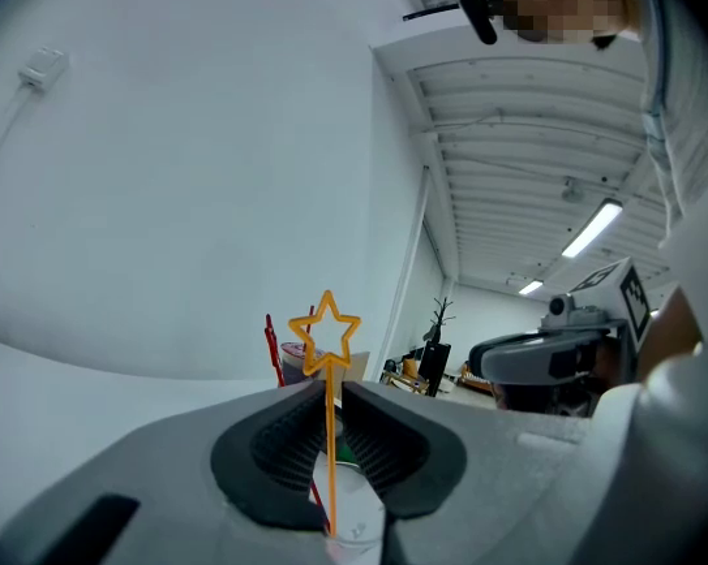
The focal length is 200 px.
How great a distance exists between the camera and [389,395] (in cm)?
8.6

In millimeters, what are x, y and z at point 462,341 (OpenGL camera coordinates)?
(2956, -1597, -4935)

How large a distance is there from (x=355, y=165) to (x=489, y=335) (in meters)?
5.743

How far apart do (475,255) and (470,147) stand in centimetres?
267.5

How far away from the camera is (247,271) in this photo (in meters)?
0.499

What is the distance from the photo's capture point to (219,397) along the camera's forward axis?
0.956ft

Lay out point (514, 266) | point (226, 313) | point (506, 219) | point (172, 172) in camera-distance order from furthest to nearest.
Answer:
point (514, 266) > point (506, 219) > point (226, 313) > point (172, 172)

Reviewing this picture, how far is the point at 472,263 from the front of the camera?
13.563ft

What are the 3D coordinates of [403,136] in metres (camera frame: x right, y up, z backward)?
(0.379, 1.074, -1.245)

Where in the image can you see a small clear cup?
[356, 529]

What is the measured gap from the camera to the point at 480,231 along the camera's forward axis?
2833 mm

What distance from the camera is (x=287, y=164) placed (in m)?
0.537

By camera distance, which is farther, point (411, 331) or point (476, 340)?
point (476, 340)

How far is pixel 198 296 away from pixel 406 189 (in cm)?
148.0

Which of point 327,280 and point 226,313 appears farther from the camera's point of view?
point 327,280

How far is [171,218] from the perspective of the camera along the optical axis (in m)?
0.313

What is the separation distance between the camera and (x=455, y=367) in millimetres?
4864

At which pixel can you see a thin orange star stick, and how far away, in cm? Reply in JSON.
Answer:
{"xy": [326, 330], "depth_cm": 86.1}

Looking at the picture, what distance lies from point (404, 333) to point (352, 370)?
1.735 metres
